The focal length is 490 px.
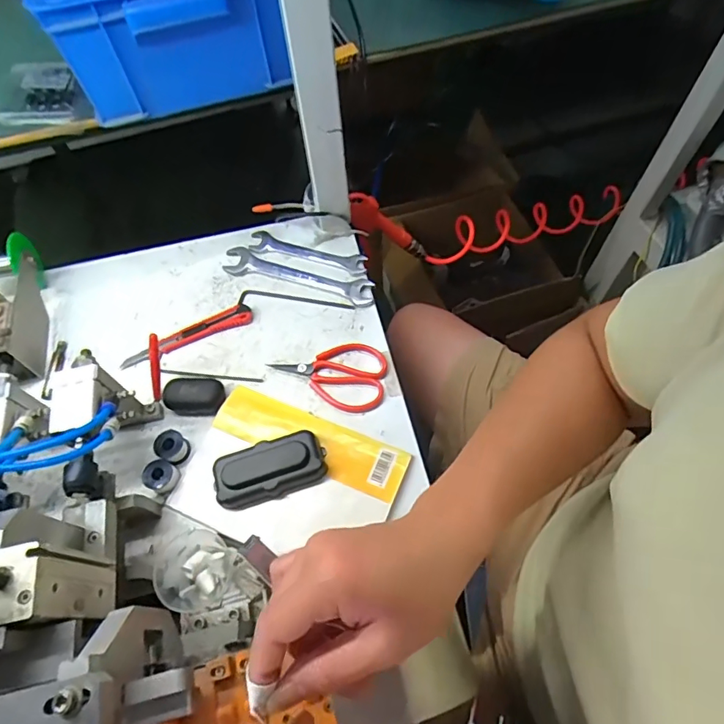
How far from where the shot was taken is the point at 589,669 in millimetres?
306

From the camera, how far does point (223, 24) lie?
48.5 centimetres

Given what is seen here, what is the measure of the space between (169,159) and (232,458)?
925 millimetres

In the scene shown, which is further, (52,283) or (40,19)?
(52,283)

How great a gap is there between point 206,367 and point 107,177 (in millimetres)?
915

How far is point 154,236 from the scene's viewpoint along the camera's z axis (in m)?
1.30

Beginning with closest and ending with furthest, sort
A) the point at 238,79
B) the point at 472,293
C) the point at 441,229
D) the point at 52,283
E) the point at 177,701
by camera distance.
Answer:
the point at 177,701
the point at 238,79
the point at 52,283
the point at 441,229
the point at 472,293

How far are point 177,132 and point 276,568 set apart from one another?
1.06 metres

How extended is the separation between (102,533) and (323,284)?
35.2 cm

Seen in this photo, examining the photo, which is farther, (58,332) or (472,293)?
(472,293)

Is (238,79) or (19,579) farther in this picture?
(238,79)

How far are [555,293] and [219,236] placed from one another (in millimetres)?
673

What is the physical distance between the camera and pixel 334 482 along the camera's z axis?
1.577ft

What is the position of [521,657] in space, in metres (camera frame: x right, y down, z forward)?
(0.139, 0.257, 0.426)

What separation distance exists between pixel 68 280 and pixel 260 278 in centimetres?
24.3

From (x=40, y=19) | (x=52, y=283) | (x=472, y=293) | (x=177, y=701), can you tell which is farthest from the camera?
(x=472, y=293)

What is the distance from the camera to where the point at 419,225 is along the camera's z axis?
108.0cm

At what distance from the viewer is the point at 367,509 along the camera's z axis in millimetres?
464

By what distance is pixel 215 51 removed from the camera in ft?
1.68

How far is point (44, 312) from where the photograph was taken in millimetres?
591

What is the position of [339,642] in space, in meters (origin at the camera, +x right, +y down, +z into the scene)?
(-0.011, 0.144, 0.251)

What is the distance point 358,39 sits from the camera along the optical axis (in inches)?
23.68

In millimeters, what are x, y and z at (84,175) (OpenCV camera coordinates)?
(-695, -467, 1225)
